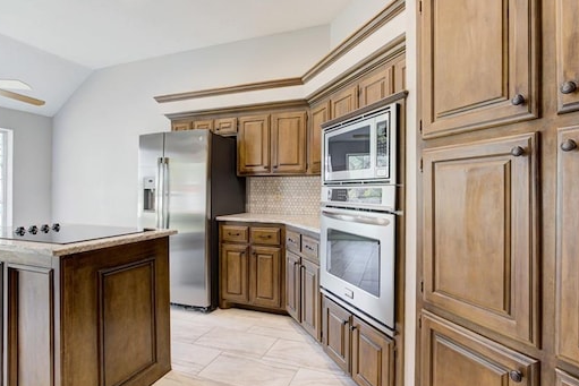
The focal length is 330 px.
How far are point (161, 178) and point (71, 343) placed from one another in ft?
7.36

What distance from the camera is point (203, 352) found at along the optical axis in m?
2.75

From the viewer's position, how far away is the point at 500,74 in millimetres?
1084

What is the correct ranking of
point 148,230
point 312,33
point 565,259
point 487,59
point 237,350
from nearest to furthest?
point 565,259
point 487,59
point 148,230
point 237,350
point 312,33

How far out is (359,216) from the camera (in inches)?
80.9

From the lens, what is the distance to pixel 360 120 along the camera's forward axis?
6.68 feet

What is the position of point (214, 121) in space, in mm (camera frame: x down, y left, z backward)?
(-877, 905, -4104)

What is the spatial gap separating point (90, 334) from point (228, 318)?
1734mm

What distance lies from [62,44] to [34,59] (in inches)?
21.1

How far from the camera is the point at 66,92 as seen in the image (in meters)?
5.43

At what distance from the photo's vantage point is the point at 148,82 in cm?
493

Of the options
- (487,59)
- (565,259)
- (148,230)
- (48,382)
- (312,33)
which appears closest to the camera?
(565,259)

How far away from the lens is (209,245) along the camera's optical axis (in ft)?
11.8

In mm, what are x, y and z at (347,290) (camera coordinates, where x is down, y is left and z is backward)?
(647, -389, -2195)

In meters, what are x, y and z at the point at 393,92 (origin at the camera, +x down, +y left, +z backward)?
(-0.71, -0.74, -2.28)

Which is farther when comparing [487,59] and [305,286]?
[305,286]

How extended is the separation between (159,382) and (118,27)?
3804 mm

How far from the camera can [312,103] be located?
140 inches

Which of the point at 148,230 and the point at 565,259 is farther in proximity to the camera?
the point at 148,230

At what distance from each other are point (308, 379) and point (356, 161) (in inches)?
61.0

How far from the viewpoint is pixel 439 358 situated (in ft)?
4.48

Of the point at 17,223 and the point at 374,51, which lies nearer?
the point at 374,51

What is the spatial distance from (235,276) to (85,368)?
1840 millimetres
